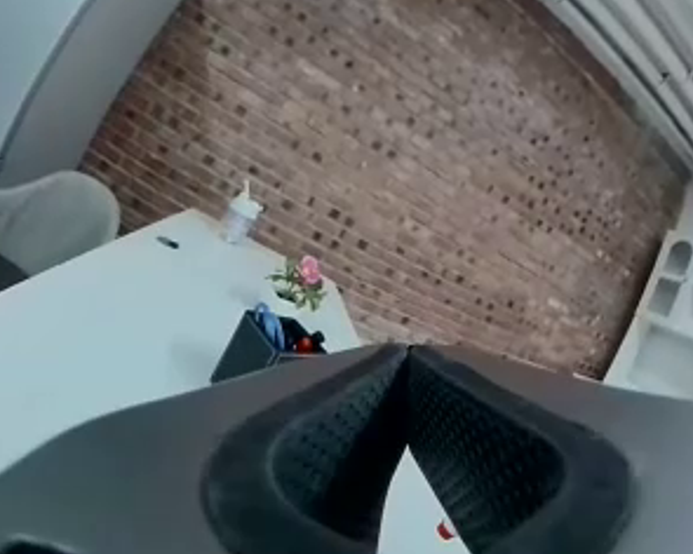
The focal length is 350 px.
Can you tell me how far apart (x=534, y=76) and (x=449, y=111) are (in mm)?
582

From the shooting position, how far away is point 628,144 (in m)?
1.754

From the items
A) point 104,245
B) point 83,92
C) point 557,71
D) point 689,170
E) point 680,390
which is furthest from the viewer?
point 689,170

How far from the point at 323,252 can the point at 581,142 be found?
1594mm

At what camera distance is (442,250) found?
167.0cm

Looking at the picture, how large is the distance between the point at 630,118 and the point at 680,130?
0.415 meters

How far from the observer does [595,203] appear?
1.815 m

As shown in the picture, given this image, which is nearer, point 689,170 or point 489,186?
point 489,186

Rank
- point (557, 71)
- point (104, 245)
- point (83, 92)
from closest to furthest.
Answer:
1. point (104, 245)
2. point (83, 92)
3. point (557, 71)

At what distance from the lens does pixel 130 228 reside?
4.453 feet

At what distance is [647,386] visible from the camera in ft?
6.515

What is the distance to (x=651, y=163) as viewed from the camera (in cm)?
185.4

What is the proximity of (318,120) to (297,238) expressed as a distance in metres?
0.500

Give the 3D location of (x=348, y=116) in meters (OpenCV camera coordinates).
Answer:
(-0.003, -0.666, 1.379)

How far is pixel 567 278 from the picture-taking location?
1.921 metres

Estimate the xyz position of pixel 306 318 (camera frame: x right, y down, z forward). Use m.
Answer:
(-0.100, 0.103, 0.919)

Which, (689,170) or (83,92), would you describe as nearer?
(83,92)

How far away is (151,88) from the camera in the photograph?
3.919ft

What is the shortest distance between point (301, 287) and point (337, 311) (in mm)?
345

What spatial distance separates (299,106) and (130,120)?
0.684 meters

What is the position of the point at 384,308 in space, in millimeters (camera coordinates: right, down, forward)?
(173, 151, 1694)

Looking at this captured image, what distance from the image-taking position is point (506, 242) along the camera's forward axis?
1.743 m

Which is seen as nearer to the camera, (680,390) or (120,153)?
(120,153)
